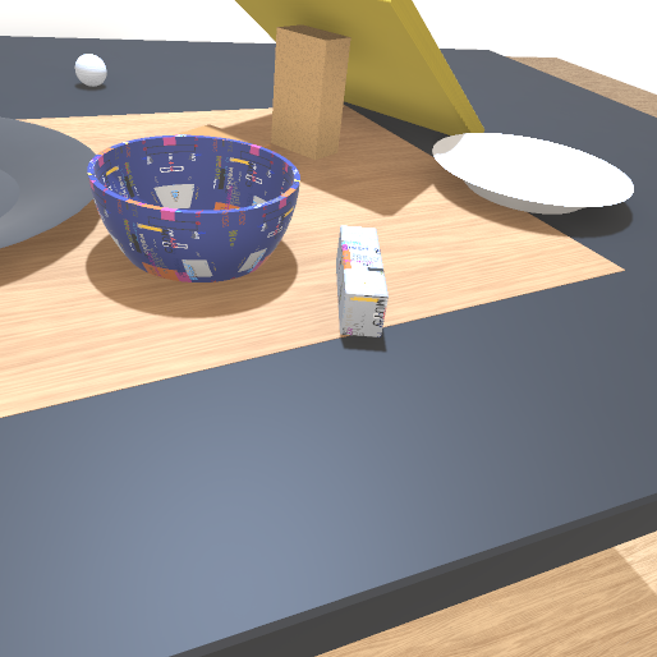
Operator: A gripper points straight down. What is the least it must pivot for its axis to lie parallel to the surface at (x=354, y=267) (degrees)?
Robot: 90
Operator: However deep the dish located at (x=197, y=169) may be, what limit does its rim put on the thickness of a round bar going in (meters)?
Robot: 0.107
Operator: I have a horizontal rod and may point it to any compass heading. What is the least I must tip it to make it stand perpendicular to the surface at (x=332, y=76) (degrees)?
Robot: 0
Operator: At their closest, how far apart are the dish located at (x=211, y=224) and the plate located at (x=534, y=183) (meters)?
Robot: 0.147
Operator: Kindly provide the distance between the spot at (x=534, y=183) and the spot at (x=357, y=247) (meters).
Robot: 0.245
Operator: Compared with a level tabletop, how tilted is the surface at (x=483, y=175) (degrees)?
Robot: 0
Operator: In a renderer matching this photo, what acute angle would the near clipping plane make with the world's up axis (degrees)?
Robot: 34
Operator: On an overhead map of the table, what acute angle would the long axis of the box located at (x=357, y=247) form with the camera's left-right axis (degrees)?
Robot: 89
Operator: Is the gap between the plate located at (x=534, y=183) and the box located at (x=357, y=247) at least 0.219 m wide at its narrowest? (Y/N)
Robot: N.
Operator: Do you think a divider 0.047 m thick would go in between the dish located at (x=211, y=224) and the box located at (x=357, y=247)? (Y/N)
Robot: N.
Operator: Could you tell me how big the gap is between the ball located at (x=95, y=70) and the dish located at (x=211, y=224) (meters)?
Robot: 0.280
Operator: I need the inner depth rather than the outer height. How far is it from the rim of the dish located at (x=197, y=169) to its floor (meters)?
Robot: 0.045
